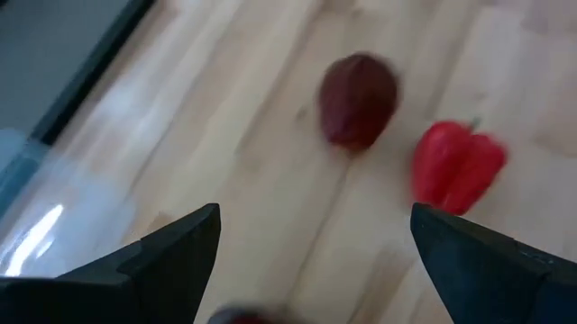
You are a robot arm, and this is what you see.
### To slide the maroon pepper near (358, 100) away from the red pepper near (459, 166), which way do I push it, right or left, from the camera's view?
left

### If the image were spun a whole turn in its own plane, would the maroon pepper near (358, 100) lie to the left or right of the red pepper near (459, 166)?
left

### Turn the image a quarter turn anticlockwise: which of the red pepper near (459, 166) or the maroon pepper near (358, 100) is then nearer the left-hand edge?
the maroon pepper

